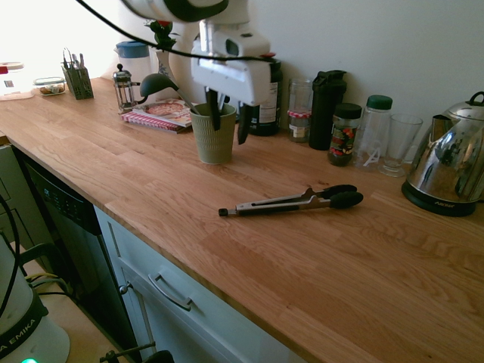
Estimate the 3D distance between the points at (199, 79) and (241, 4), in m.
0.181
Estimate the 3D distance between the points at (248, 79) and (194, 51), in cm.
17.1
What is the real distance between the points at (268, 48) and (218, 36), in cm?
8.5
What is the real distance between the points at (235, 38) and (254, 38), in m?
0.034
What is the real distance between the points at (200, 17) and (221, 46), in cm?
6.8
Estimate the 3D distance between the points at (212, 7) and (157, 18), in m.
0.103
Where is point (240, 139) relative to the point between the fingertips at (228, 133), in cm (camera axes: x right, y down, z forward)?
2.6, 1.8, -3.7
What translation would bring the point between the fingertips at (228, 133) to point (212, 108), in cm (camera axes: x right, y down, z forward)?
-3.4, -5.2, -0.7
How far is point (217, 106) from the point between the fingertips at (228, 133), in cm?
6.3
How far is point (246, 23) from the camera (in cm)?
49.8
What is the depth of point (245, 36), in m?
0.485
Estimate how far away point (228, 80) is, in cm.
54.3
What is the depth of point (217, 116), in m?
0.650
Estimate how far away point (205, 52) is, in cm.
56.6
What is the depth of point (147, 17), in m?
0.499
